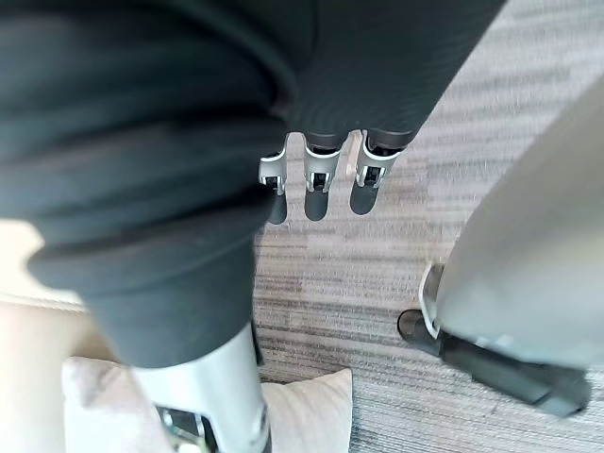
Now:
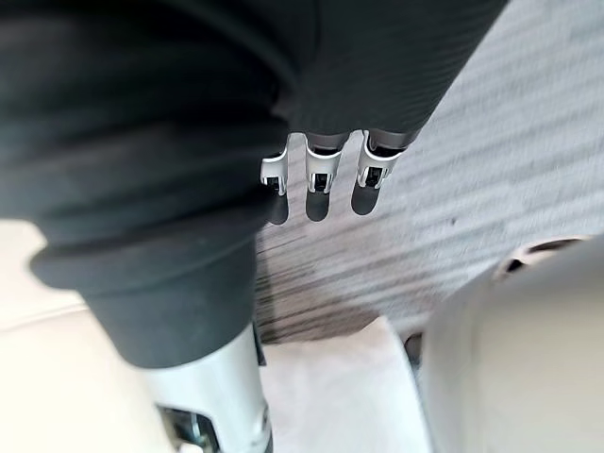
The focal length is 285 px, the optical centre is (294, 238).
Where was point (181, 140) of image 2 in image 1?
on the gripper
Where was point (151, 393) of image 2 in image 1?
on the gripper
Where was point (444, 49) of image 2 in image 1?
on the gripper
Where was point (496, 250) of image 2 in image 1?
hidden
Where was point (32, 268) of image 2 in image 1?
on the gripper
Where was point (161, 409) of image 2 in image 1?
on the gripper
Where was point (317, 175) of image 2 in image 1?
on the gripper
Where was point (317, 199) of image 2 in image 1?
on the gripper
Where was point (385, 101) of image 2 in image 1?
on the gripper
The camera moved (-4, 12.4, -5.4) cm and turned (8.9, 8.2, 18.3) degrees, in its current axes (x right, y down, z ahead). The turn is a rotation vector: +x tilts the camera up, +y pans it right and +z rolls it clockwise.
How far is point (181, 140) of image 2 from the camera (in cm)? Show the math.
In image 1: it moves with the camera, so can't triangulate
Depth by eye ≈ 4.5 cm
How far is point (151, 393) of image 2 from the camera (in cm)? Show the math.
In image 1: it moves with the camera, so can't triangulate
Depth by eye ≈ 7.0 cm
